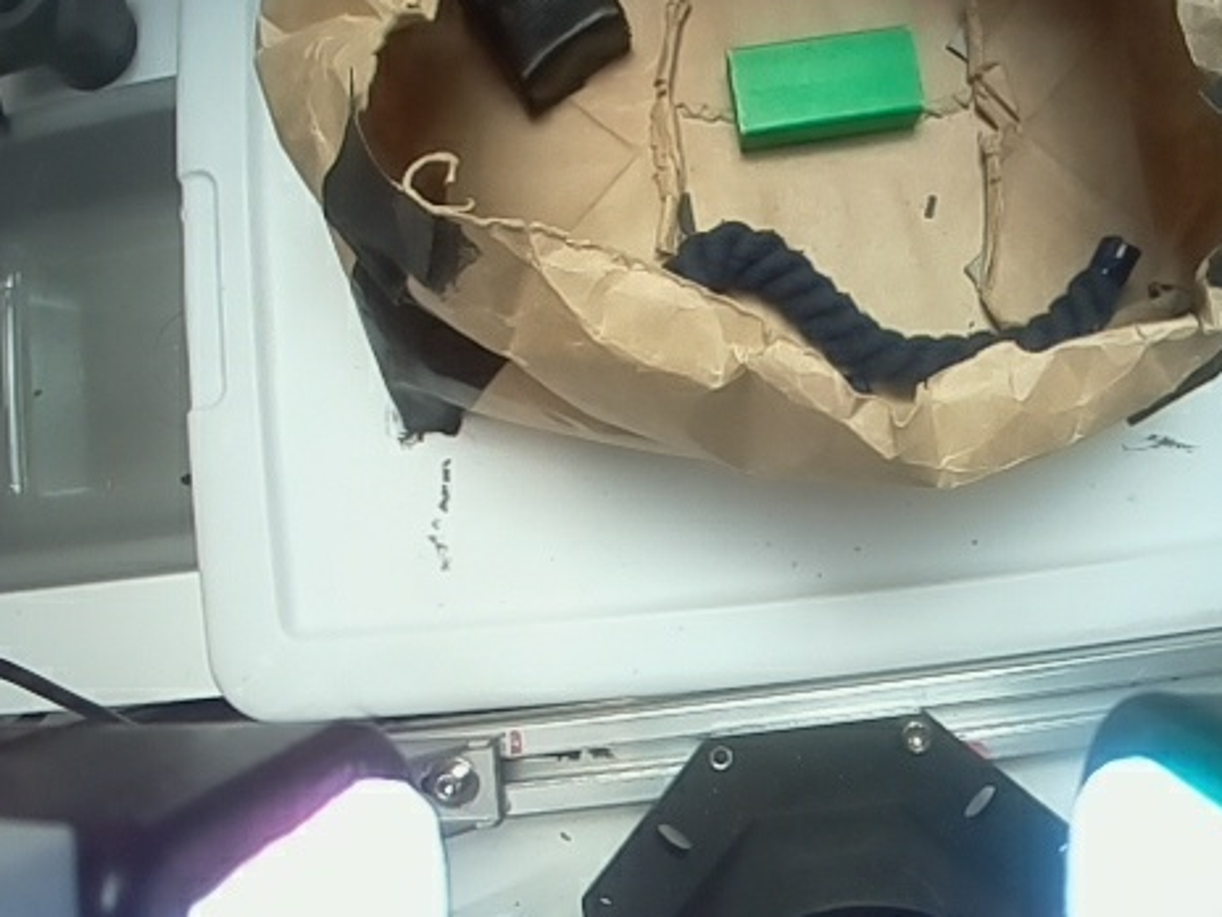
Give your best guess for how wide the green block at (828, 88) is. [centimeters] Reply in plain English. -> The true width of the green block at (828, 88) is 3.3 centimeters.
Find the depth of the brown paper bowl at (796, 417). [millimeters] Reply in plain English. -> The estimated depth of the brown paper bowl at (796, 417) from the camera is 178 millimeters.
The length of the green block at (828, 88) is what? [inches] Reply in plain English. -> The estimate for the length of the green block at (828, 88) is 2.4 inches.
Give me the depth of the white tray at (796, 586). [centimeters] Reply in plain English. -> The distance from the camera to the white tray at (796, 586) is 28.5 centimeters.
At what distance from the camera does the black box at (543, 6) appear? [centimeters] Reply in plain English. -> The black box at (543, 6) is at a depth of 27.3 centimeters.
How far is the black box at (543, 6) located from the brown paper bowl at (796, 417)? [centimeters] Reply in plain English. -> Going straight from the black box at (543, 6) to the brown paper bowl at (796, 417) covers 18.2 centimeters.
